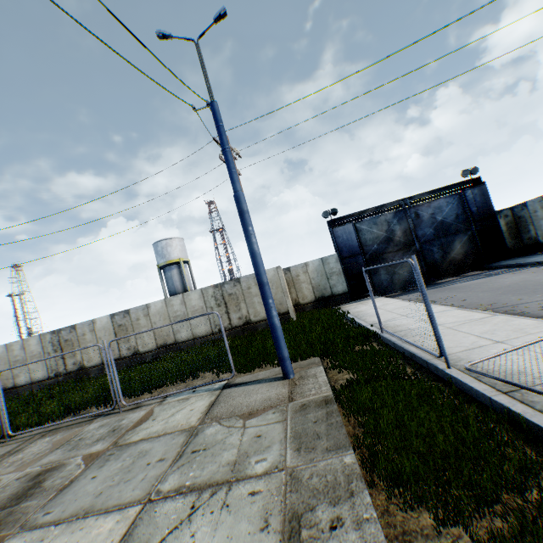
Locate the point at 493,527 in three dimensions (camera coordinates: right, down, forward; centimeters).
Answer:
(184, 213, 226)

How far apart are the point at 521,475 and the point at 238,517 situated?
9.76 feet

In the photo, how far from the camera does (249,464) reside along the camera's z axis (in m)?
3.88

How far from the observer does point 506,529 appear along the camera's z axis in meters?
2.13

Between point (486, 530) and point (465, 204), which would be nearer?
point (486, 530)

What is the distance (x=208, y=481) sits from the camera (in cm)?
376

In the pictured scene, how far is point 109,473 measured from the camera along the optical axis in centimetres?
476

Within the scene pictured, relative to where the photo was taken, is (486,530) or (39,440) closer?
(486,530)

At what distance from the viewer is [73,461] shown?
5.62m

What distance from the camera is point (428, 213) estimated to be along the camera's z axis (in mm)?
19281

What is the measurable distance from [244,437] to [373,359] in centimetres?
369

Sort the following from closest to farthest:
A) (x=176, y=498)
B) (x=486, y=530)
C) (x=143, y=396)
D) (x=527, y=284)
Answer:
(x=486, y=530), (x=176, y=498), (x=143, y=396), (x=527, y=284)

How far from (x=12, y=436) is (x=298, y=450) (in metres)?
10.3

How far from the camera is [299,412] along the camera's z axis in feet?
16.4

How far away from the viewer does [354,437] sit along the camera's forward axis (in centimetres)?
379

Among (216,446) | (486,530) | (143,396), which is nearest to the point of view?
(486,530)

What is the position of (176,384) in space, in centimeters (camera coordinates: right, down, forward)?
(-358, 429, 1028)

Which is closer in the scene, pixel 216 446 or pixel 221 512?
pixel 221 512

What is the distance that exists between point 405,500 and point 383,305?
39.7ft

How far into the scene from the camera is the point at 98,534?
3.32m

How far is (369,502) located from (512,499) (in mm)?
1220

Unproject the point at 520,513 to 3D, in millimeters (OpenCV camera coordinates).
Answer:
(2051, 1995, 2236)

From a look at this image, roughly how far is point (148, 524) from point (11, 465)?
581cm
